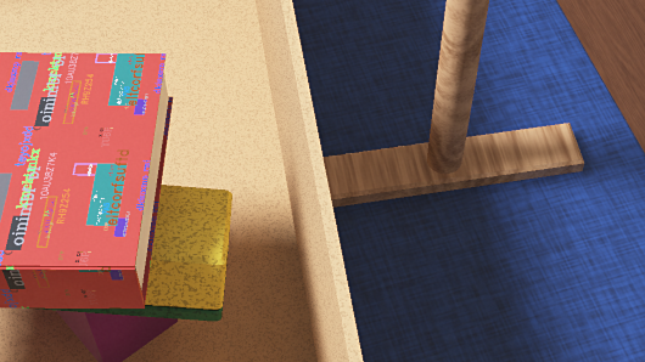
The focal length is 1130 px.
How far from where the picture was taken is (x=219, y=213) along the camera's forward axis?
0.522 m

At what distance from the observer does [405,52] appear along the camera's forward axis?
28.06 inches

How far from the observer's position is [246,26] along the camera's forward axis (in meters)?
0.721

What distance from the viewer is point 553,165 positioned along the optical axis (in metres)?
0.649

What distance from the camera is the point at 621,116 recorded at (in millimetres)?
684

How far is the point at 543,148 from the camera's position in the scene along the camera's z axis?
655mm

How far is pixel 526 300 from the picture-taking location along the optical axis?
61.2cm

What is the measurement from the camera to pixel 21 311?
0.606 m

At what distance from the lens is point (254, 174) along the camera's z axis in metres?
0.656
